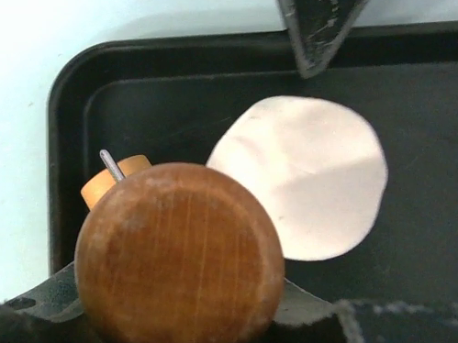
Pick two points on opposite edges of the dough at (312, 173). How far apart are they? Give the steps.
Physical size ≈ 9.9 cm
Endpoints: (254, 104), (365, 235)
Apparent size = √((365 - 254)² + (235 - 104)²) = 172 px
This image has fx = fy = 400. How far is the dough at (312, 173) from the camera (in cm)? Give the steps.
Depth = focal length · physical size / apparent size = 400 · 9.9 / 172 = 23.0 cm
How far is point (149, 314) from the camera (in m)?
0.07
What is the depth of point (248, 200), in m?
0.08
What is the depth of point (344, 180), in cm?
22.7
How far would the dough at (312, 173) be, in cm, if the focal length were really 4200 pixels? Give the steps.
Depth = focal length · physical size / apparent size = 4200 · 9.9 / 172 = 241.7 cm
